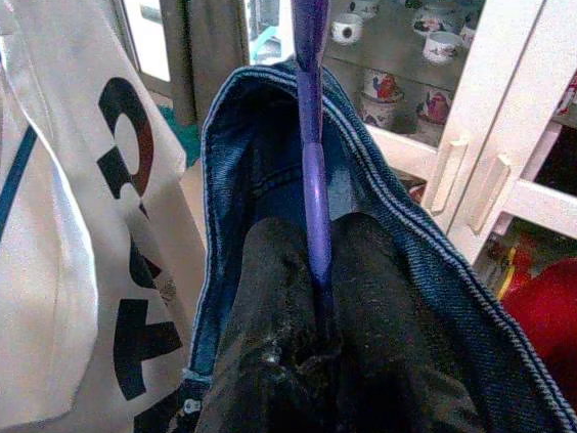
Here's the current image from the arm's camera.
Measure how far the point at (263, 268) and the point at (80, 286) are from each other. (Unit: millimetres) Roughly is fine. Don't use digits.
one hundred eighty-six millimetres
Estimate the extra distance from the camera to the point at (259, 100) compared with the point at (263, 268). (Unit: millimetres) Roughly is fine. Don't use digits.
fifty millimetres
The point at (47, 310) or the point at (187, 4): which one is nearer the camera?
the point at (47, 310)
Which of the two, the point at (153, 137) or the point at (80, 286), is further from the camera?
the point at (153, 137)
